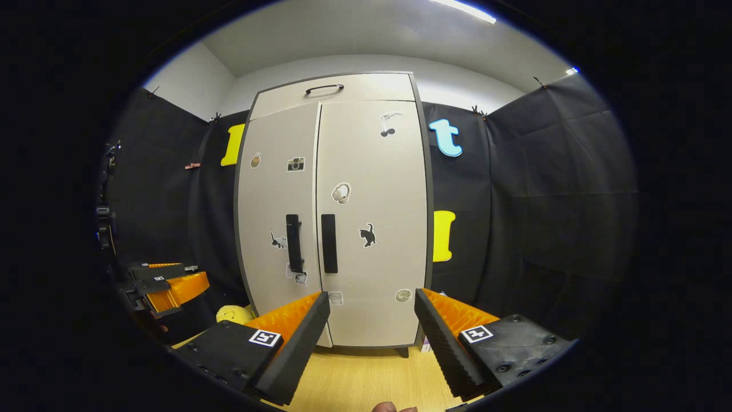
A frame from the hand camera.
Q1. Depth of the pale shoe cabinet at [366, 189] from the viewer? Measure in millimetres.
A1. That's 399 millimetres.

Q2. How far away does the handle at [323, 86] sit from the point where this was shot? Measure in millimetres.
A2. 414 millimetres or so.

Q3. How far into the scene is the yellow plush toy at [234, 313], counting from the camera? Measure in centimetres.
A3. It's 52.5 centimetres away.

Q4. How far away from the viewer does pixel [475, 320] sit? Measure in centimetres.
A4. 7.4 centimetres, roughly.

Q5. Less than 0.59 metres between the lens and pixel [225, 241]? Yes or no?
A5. no

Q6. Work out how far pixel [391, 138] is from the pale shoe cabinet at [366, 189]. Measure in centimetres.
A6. Looks like 15.3 centimetres.

